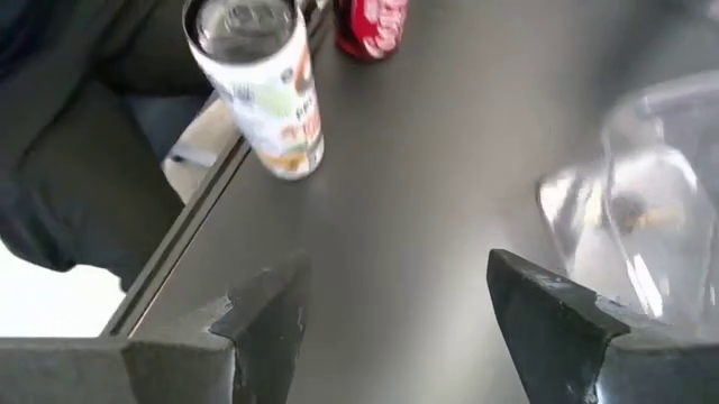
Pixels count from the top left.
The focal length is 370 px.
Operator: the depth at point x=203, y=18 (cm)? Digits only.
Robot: 17.5
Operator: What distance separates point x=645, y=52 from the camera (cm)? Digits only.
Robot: 35.7
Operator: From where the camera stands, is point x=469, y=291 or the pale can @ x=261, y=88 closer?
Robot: pale can @ x=261, y=88
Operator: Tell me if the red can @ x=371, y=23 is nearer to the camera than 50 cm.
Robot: Yes
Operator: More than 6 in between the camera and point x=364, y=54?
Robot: Yes
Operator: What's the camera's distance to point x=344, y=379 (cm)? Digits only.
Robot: 27.8
